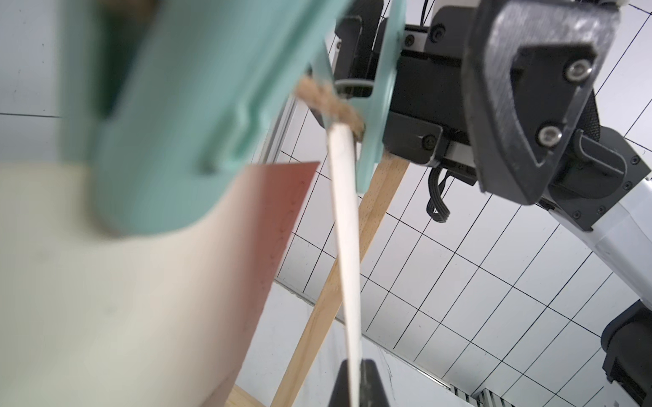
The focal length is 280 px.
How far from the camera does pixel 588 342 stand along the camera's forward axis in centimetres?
54.6

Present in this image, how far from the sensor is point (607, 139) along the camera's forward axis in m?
0.183

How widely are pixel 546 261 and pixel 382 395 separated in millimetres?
643

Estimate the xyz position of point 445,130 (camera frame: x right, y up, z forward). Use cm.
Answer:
(5.9, 3.3, 13.6)

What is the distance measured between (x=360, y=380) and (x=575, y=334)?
73.2 cm

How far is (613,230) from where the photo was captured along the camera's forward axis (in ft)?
0.652

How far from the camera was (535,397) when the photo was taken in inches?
23.74

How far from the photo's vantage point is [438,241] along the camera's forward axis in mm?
602

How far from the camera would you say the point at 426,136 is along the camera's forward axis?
13.9 centimetres

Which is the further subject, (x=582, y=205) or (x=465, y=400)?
(x=465, y=400)

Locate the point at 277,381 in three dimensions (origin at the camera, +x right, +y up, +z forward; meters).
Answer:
(-0.079, -0.276, 0.469)

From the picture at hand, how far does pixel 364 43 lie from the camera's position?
141mm

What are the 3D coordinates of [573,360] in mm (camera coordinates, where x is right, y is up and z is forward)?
(533, -319, 563)

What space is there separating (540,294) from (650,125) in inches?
13.44

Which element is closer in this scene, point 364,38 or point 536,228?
point 364,38

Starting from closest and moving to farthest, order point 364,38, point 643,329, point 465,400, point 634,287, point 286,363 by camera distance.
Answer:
point 364,38, point 634,287, point 643,329, point 286,363, point 465,400

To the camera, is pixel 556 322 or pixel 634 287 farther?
pixel 556 322

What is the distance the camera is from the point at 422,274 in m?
0.628

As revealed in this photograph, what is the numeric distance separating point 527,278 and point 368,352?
0.365m

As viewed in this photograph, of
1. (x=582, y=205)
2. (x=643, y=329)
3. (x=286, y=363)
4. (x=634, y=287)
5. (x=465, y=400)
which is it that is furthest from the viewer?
(x=465, y=400)

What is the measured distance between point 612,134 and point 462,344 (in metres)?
0.584

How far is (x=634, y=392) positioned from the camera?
269 mm

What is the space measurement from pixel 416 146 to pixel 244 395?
17.02 inches
